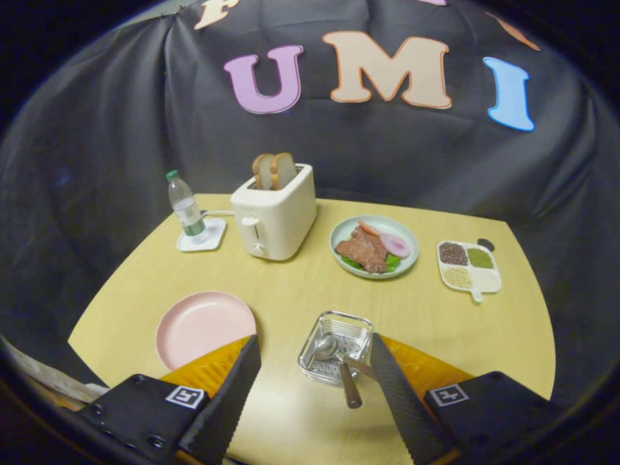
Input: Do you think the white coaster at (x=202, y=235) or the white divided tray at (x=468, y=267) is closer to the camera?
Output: white divided tray
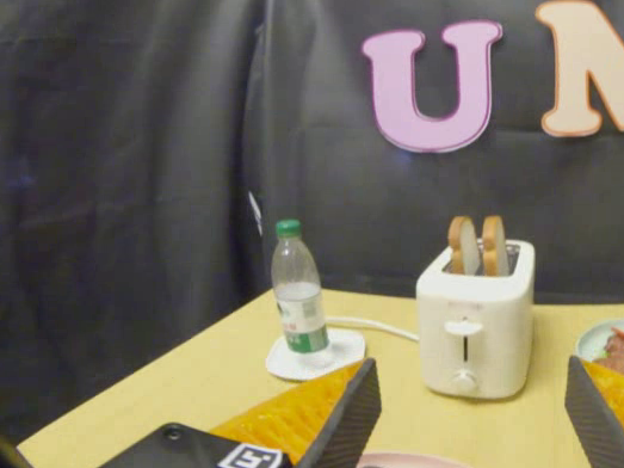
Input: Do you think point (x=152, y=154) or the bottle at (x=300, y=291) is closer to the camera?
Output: bottle at (x=300, y=291)
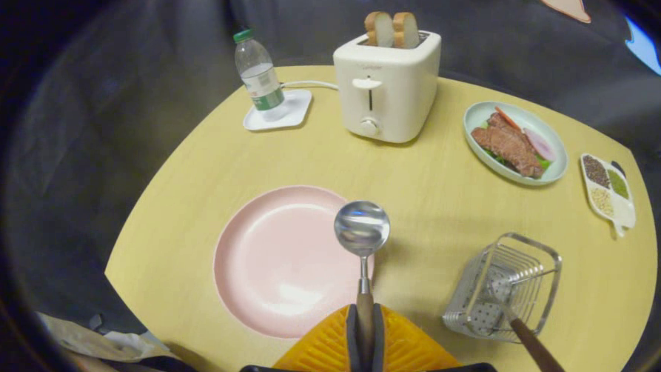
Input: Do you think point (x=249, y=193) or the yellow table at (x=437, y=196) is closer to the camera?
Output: yellow table at (x=437, y=196)
